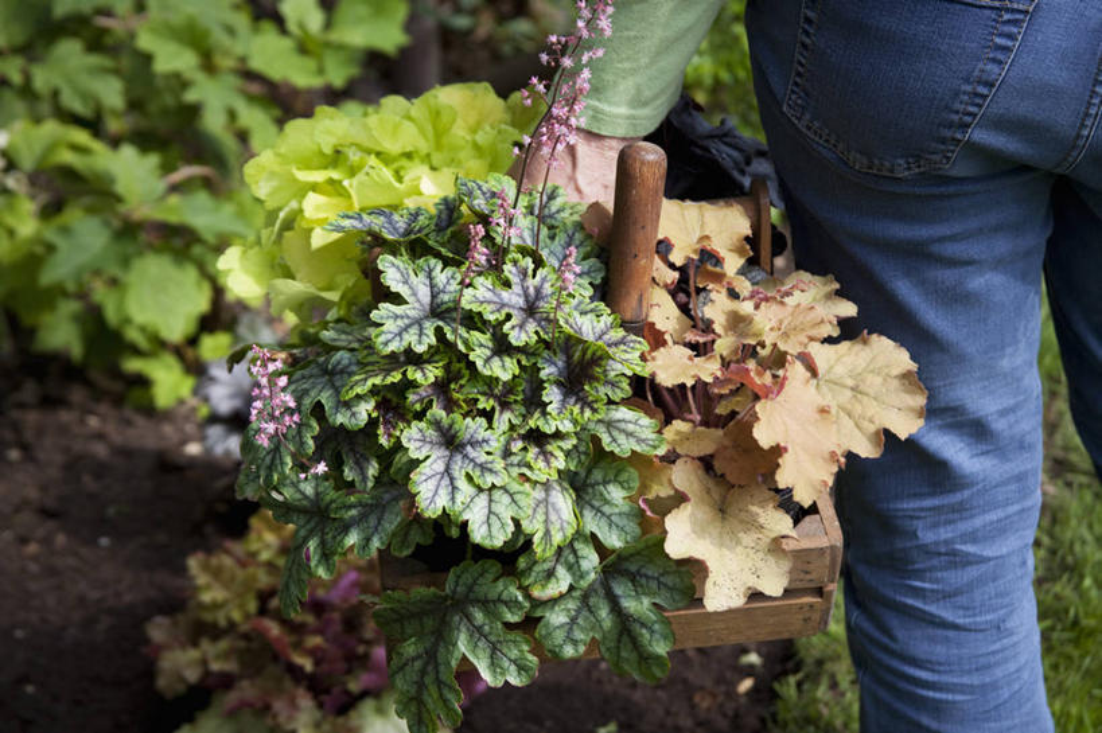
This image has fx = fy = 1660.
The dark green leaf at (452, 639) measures 107 millimeters across.
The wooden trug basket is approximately 307 millimeters in width.
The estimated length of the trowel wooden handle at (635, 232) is 122 millimeters.
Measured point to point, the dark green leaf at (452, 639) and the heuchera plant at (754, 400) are 255 millimeters apart.
